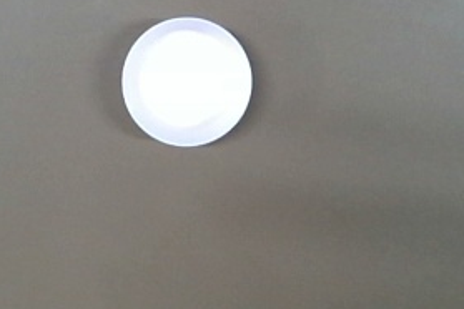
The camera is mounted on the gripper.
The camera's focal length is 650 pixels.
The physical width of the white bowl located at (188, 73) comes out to 12 centimeters.
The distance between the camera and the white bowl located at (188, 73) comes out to 64 centimeters.
